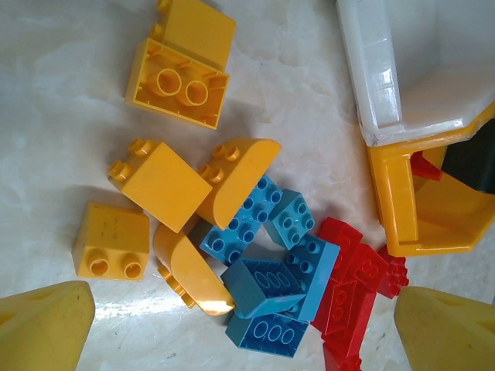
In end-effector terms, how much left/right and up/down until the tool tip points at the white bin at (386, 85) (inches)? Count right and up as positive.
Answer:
4.1, 1.7
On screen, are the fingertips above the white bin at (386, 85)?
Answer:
no
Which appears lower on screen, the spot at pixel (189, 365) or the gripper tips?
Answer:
the spot at pixel (189, 365)
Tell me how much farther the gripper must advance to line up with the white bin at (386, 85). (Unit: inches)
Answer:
6.6
